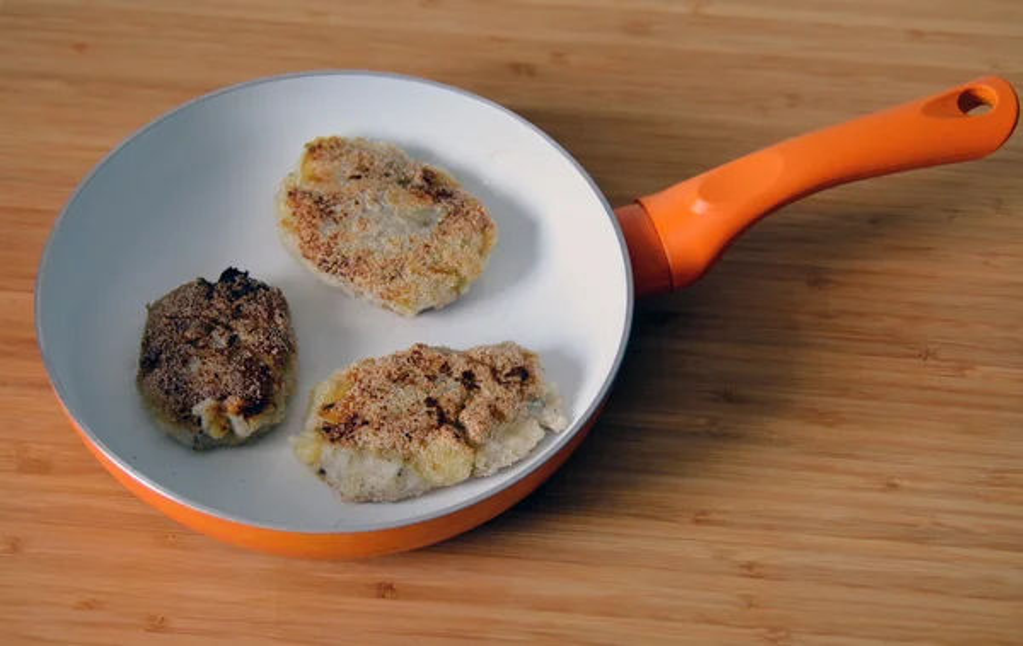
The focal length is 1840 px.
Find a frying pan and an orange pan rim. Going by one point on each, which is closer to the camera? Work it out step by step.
Frying pan: pixel (520, 290), depth ≈ 82.0 cm
Orange pan rim: pixel (352, 530), depth ≈ 68.8 cm
Comparison: 68.8 < 82.0
Closer to the camera: orange pan rim
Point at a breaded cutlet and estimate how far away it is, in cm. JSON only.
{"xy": [425, 420], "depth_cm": 74.1}
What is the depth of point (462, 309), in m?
0.814
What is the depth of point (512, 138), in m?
0.853
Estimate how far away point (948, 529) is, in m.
0.758
